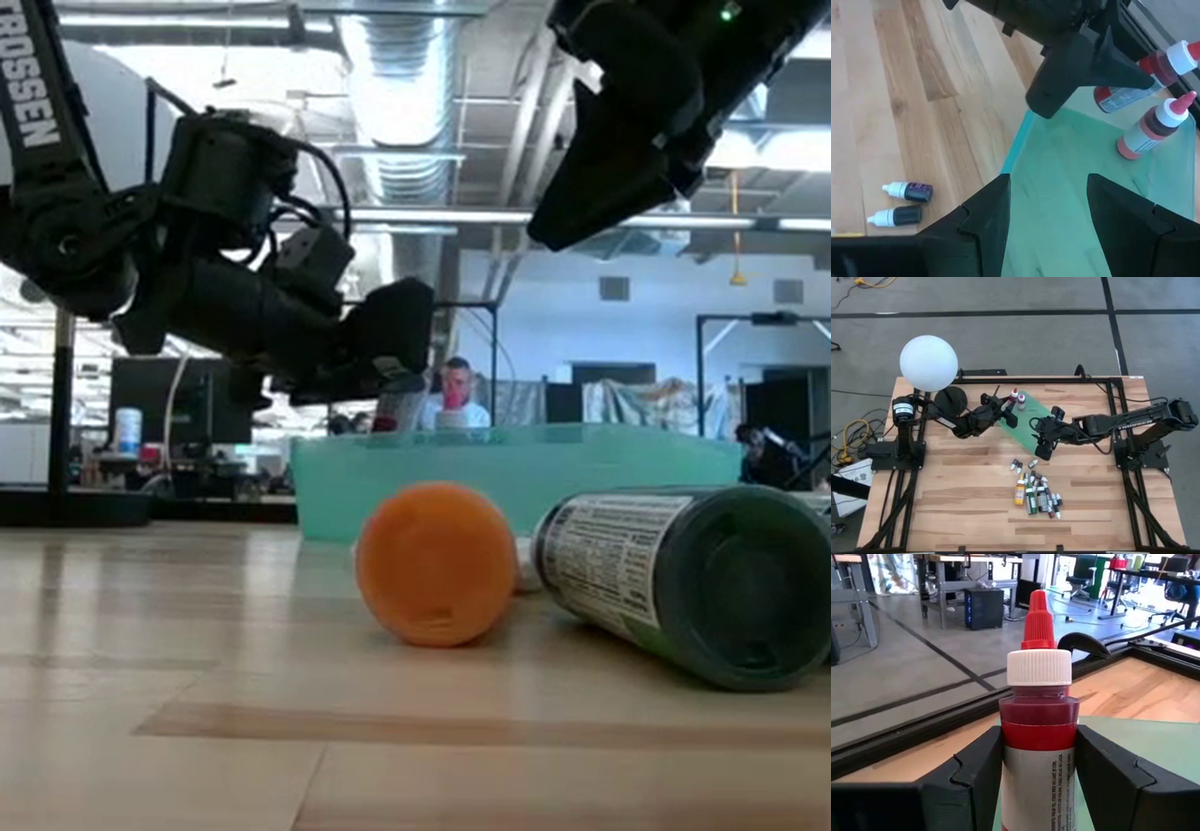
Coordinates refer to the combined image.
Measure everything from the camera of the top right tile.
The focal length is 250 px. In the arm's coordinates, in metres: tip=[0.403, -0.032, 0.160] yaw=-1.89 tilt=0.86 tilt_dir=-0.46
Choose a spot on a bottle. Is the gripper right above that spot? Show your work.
Bottle: pixel (1128, 91)
Spot straight below the gripper: (1008, 234)
Offset right in the picture ≈ 0.104 m
Offset up in the picture ≈ 0.121 m
Picture right, in the arm's axes = (cos(yaw), sin(yaw)) = (cos(-1.89), sin(-1.89)) = (-0.314, -0.949)
Picture up, in the arm's axes = (-sin(yaw), cos(yaw)) = (0.949, -0.314)
Move = offset right × picture right + offset up × picture up = 0.104 × (-0.314, -0.949) + 0.121 × (0.949, -0.314) = (0.082, -0.137) m
New position = tip + move = (0.403, -0.032) + (0.082, -0.137) = (0.485, -0.169) m
Distance to move = √(0.082² + (-0.137)²) = 0.160 m
Lined up (within 0.02 m)? 0.160 ≥ 0.02, so no
